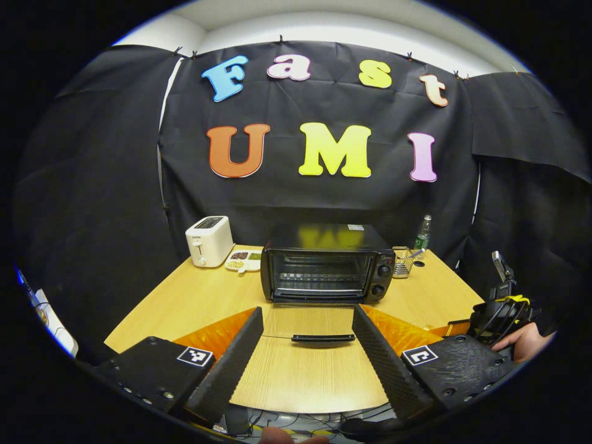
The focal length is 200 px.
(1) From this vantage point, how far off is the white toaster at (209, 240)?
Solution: 60.4 centimeters
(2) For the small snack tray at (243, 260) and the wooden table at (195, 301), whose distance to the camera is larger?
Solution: the small snack tray
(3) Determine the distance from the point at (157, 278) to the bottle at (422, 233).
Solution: 119.5 centimeters
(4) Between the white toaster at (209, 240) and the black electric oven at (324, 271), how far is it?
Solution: 38.6 centimeters
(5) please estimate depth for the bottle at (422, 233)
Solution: 65.7 centimeters
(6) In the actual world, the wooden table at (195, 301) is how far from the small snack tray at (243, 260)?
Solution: 25.5 centimeters
